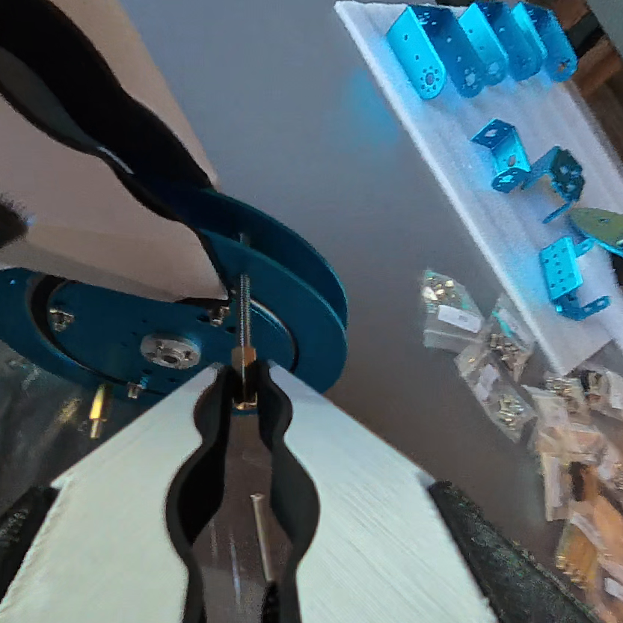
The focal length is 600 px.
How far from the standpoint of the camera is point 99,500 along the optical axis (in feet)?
0.278

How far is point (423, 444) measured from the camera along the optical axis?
329mm

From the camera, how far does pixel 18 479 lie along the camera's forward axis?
20.1 centimetres

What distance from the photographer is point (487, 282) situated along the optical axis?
1.442ft

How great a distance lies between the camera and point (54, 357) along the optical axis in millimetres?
192

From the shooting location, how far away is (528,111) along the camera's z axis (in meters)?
0.594

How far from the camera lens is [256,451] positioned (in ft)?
0.868
